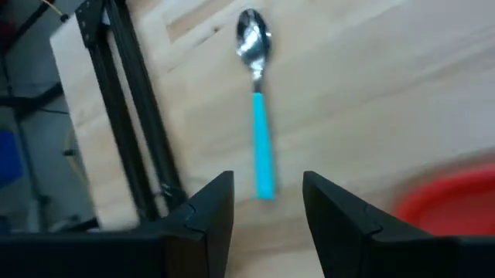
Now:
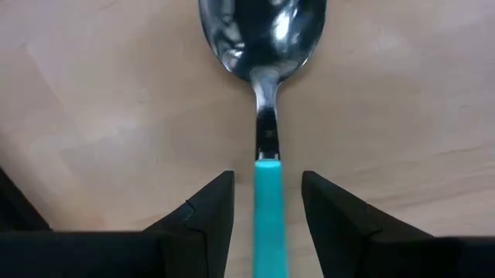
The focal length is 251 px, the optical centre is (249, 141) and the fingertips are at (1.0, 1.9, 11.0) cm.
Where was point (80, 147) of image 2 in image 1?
[192, 108]
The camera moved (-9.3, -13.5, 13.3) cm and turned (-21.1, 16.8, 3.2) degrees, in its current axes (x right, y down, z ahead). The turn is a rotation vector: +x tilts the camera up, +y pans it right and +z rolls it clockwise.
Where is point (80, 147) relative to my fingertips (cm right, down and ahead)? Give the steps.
Match in image 1: (192, 108)
Lens distortion: small
With the camera's turn undone = (192, 108) rotated by (21.1, -16.8, -3.2) degrees = (85, -2)
Parallax in y = -2 − 147 = -149 px
Pixels from centre = -2 − 141 = -143 px
Depth = (focal length × move down − pixels from centre × move ahead) / parallax = (251 × (-13.5) − (-143) × 13.3) / (-149) = (-3388.5 − (-1901.9)) / (-149) = -1486.6 / (-149) = 10.0 cm
Right of the camera = (x − centre x) × depth / focal length = (80 − 249) × 10.0 / 251 = -6.7 cm
Down from the camera = (y − centre y) × depth / focal length = (147 − 141) × 10.0 / 251 = 0.2 cm
Offset = (right, down, depth) − fingertips = (-6.7, 0.2, 10.0) − (1.0, 1.9, 11.0) = (-7.7, -1.7, -1.0) cm
Would closing now pinch that exact spot? no
